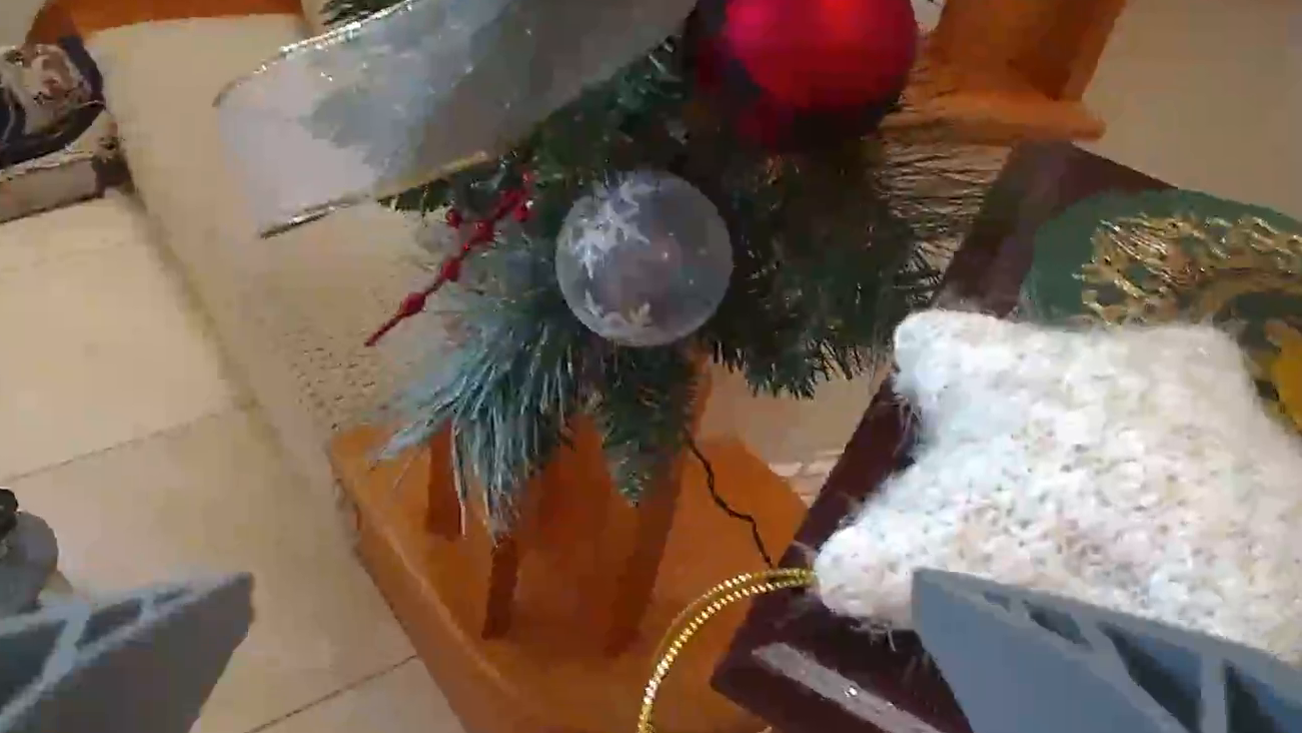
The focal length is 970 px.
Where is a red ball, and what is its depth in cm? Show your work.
Pixel: (802, 38)
Endpoints: (694, 61), (913, 8)
Size in the image = sqrt((913 - 694)**2 + (61 - 8)**2) = 225 px
True size ~ 7.8 cm
Distance from the camera = focal length * true size / size in the image = 970 * 7.8 / 225 = 33.6 cm
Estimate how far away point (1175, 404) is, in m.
0.18
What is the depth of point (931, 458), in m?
0.19
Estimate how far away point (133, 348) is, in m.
1.22
